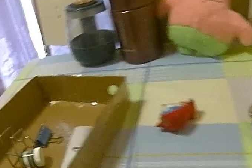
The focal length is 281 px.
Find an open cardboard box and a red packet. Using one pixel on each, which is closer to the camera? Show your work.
Open cardboard box: pixel (68, 87), depth: about 56.6 cm
Red packet: pixel (178, 116), depth: about 43.6 cm
Depths: 43.6 < 56.6
Closer to the camera: red packet
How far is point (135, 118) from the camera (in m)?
0.509
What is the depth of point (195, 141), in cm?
43.3
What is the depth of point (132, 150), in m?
0.444
